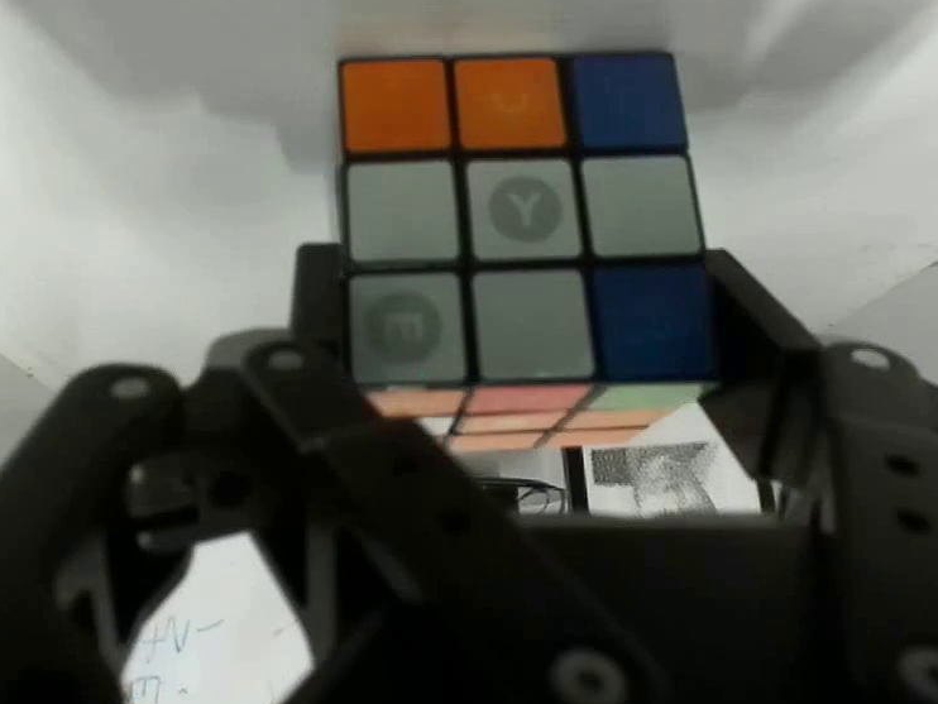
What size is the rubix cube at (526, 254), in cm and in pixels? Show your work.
Physical span ≈ 7.0 cm
Edges: (519, 57), (534, 446)
Apparent span = √((534 − 519)² + (446 − 57)²) = 389 px
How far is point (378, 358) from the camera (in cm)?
14.2
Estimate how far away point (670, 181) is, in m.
0.150
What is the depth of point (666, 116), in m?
0.152
